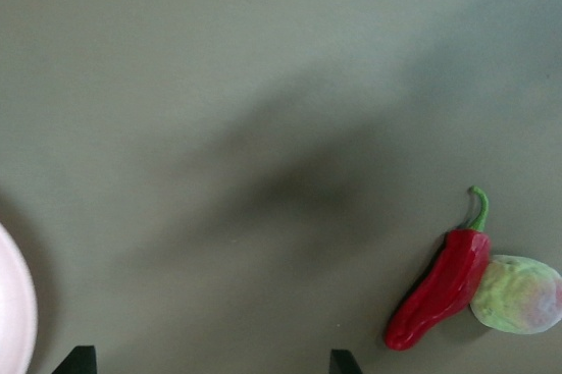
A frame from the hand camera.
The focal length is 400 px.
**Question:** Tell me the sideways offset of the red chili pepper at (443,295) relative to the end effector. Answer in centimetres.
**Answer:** right 19

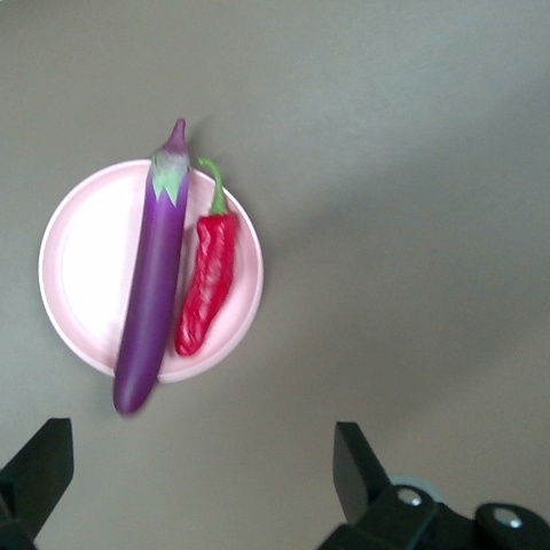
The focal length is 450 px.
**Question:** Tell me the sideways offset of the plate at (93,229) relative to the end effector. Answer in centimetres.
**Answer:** left 12

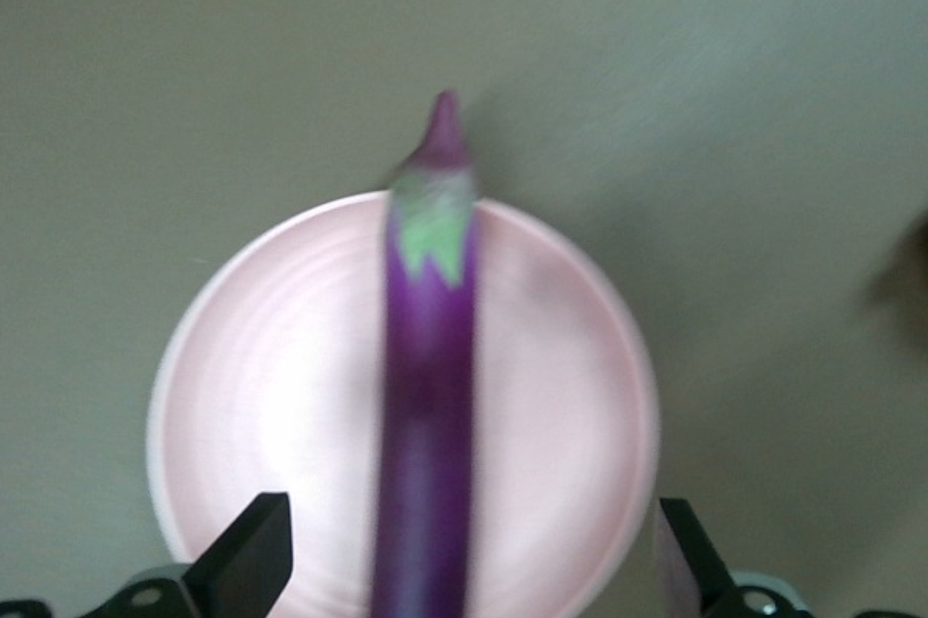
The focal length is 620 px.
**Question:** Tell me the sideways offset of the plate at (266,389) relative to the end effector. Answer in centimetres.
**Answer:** left 9

